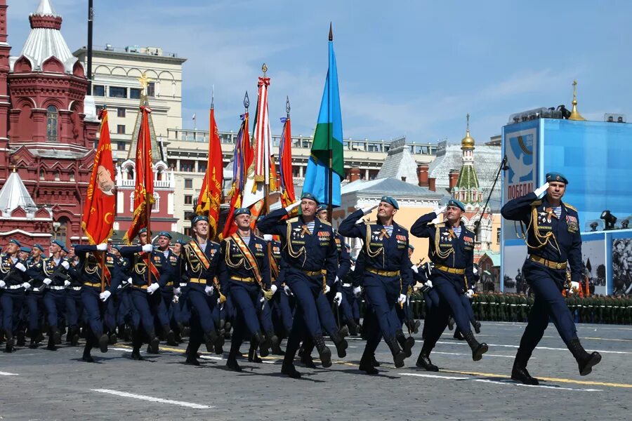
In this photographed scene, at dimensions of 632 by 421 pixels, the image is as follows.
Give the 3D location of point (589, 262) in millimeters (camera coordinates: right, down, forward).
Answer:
(9447, 1783, 41594)

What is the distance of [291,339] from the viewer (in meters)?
12.8

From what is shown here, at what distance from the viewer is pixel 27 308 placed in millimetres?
21000

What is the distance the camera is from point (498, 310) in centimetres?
3603

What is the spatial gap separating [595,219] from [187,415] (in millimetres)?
49904

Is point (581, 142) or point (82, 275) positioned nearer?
point (82, 275)

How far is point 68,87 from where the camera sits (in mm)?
75188

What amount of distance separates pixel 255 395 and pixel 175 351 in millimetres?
7459

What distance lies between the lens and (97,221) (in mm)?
19156

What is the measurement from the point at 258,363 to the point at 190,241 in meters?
2.09

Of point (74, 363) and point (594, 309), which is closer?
point (74, 363)

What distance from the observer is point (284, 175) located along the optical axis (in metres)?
27.2

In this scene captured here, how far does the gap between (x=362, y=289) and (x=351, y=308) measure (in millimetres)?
9097

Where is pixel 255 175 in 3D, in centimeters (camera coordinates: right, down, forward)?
(-122, -71, 2450)

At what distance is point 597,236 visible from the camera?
135ft

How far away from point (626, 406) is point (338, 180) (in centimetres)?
1128

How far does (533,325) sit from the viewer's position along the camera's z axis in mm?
11336

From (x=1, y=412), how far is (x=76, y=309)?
38.9ft

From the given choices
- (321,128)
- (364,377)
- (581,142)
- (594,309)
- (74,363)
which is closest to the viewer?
(364,377)

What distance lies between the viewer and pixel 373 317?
12.6m

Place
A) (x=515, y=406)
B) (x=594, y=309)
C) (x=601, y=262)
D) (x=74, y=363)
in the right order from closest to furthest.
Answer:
1. (x=515, y=406)
2. (x=74, y=363)
3. (x=594, y=309)
4. (x=601, y=262)

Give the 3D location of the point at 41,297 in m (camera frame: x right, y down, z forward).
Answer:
(-4.76, 1.51, 20.84)

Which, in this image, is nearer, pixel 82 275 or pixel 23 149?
pixel 82 275
